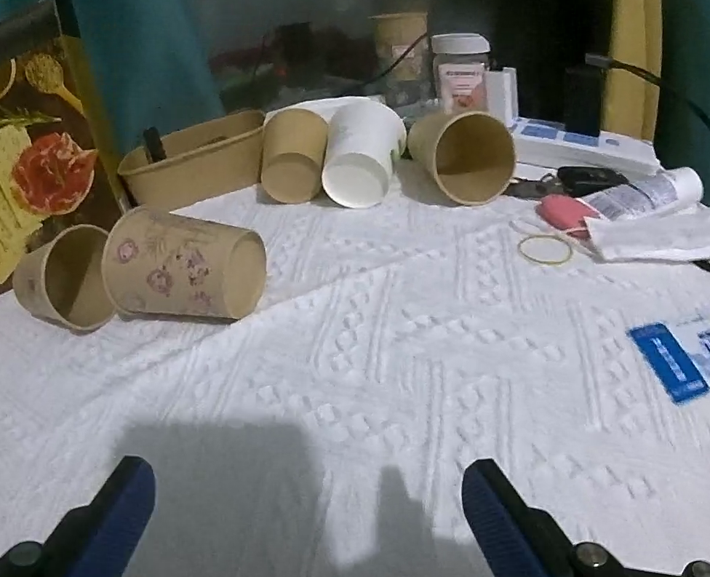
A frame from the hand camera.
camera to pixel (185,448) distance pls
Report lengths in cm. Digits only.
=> 19.4
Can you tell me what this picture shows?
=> It shows several paper cups lying on their sides on a white textured cloth, with various small items towards the back and right.
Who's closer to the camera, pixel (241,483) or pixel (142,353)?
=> pixel (241,483)
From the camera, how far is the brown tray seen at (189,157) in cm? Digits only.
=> 40.9
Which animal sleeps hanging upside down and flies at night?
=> A bat sleeps hanging upside down and flies at night.
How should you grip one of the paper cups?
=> Gently, without crushing it
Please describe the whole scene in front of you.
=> A white patterned cloth covers the surface, with brown paper cups and a white one lying on their sides towards the back and left. A brown tray sits behind them, and a jar, a tube, a yellow band and other small items are gathered on the right. Two dark gripper fingers reach in from the bottom of the view.
